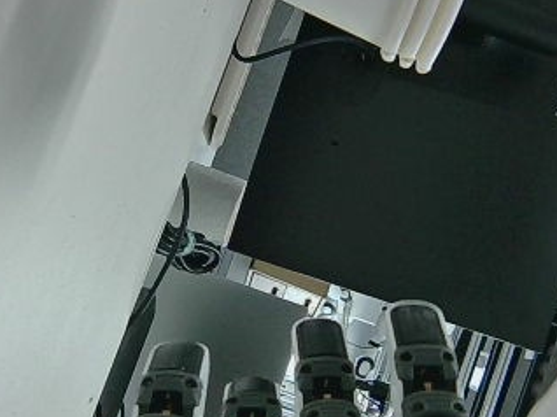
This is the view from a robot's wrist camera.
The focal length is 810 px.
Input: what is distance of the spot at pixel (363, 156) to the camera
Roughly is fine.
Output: 79 centimetres
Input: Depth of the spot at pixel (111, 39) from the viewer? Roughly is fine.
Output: 32 centimetres
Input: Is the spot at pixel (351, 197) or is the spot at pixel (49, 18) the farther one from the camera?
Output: the spot at pixel (351, 197)
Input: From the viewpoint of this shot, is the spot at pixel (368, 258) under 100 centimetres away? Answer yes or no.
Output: yes
